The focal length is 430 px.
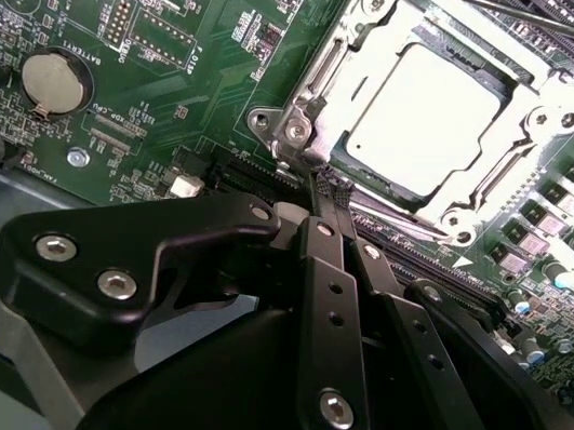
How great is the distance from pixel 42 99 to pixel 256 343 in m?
0.117

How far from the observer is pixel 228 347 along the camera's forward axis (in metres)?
0.077

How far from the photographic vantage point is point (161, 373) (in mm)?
67

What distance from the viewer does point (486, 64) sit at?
140mm

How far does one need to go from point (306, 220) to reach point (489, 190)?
0.257ft

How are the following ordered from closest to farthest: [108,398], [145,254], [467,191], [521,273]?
[108,398] → [145,254] → [467,191] → [521,273]

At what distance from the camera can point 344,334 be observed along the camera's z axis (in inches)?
3.16

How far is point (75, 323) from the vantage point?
0.220ft

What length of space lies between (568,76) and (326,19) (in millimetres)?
80

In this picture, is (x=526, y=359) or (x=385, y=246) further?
(x=526, y=359)

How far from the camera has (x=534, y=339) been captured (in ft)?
0.653

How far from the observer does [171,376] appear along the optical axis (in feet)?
0.218

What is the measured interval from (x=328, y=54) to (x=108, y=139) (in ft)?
0.275

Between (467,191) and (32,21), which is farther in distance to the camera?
(467,191)

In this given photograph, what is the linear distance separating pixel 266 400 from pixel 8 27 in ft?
0.474

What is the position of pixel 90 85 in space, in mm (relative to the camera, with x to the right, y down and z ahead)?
(-67, -44, 146)

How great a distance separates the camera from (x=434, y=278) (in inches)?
7.05

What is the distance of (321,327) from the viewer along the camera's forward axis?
0.261 ft

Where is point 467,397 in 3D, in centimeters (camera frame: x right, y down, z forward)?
(3.3, 3.4, 7.8)

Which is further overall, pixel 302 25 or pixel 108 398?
pixel 302 25

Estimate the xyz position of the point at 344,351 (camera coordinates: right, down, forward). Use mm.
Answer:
(10, 24, 76)

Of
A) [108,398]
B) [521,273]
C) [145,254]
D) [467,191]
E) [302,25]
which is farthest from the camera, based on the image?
[521,273]
